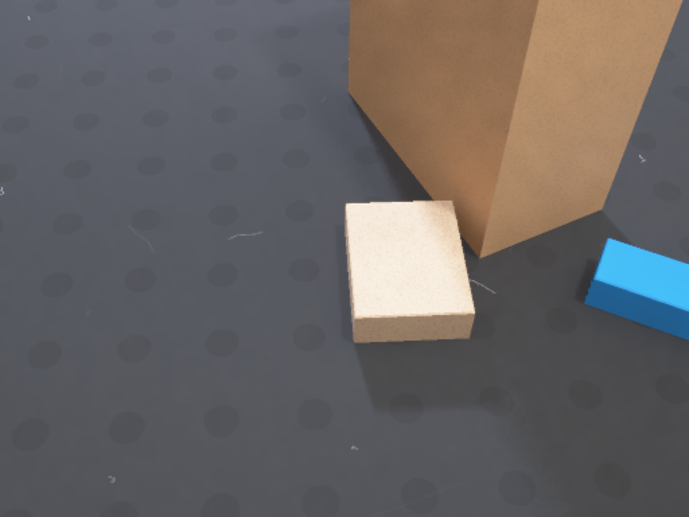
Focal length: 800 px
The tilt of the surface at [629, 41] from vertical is 0 deg.
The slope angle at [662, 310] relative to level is 89 deg.
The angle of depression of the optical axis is 50 deg.
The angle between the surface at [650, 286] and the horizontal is 0 deg.
